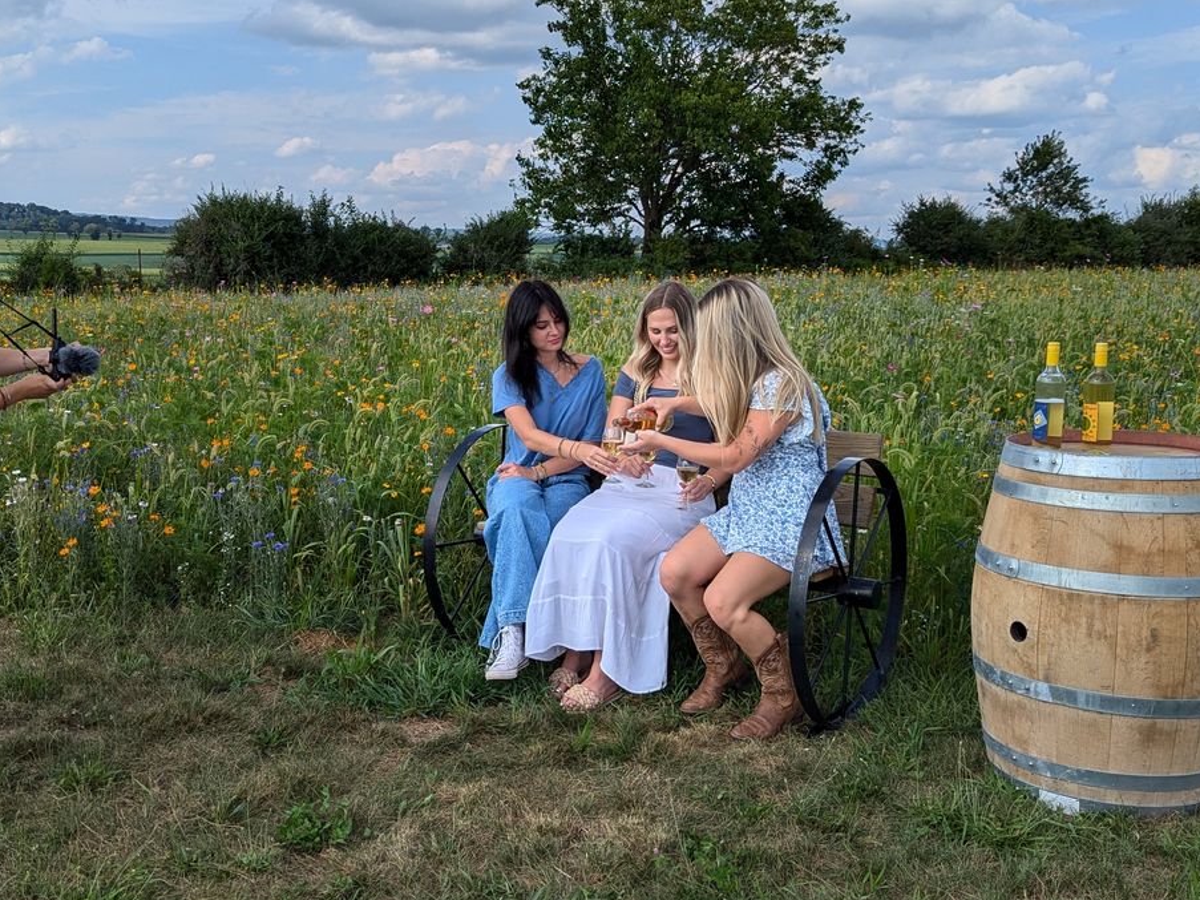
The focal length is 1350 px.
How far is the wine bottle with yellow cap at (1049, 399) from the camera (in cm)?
414.8
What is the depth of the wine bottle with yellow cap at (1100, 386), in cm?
409.4
